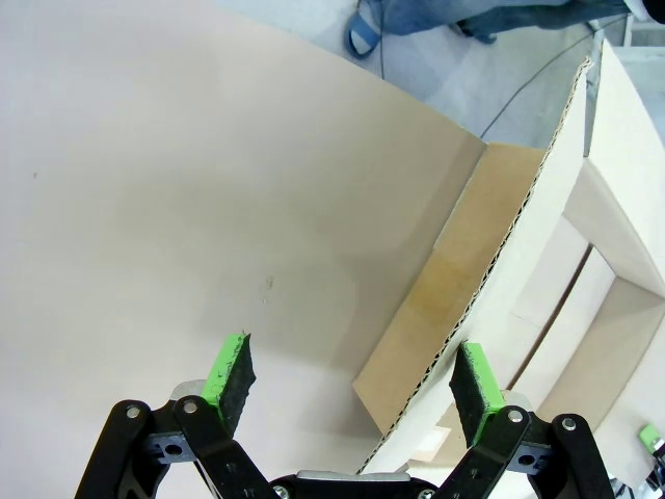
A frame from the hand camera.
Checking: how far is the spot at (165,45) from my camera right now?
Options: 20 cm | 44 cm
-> 20 cm
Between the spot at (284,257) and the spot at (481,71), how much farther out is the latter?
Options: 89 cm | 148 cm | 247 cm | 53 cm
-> 89 cm
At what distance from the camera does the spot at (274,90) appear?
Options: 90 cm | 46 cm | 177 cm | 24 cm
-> 24 cm
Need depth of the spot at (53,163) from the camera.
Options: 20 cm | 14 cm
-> 20 cm
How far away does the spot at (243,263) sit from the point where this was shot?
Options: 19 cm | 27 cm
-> 27 cm
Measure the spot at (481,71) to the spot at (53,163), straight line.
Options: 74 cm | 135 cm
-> 135 cm
